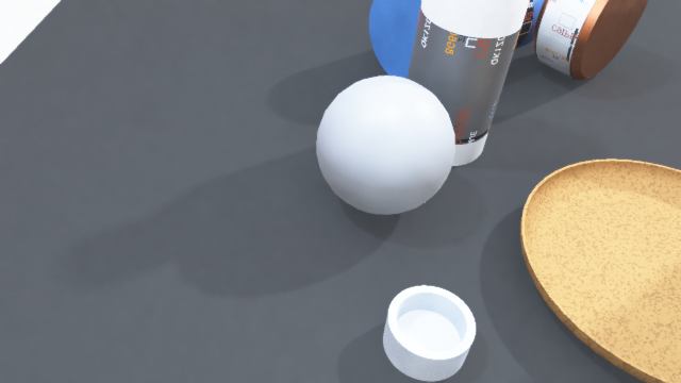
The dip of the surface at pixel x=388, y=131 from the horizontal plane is 40°.
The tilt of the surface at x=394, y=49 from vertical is 0°.
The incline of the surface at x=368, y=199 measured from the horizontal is 77°.
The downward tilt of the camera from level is 43°.
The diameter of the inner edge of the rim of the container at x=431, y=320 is 3 cm.
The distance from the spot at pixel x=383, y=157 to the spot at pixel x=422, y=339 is 8 cm.
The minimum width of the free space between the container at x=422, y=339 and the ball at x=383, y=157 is 4 cm.
